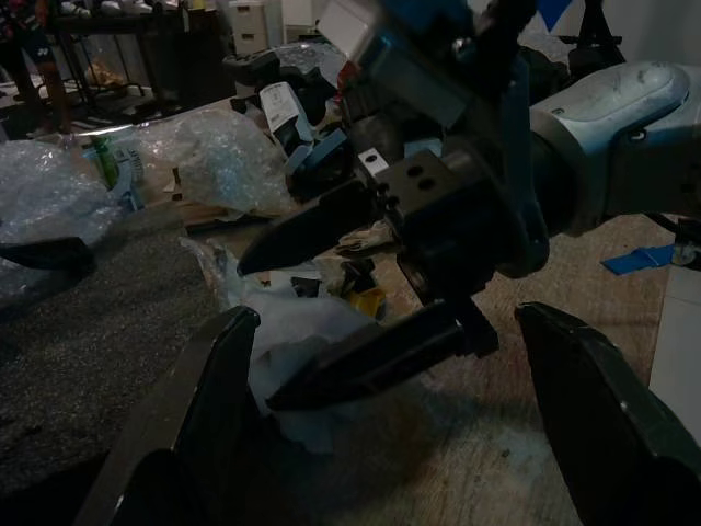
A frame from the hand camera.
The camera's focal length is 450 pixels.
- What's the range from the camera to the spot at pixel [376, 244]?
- 315 mm from the camera.
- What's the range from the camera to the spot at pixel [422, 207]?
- 148 mm from the camera.
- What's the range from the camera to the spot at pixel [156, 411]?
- 68 mm from the camera.
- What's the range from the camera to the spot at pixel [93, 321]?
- 169 mm from the camera.
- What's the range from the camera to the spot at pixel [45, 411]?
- 125 mm from the camera.
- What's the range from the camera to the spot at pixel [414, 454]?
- 176 mm from the camera.
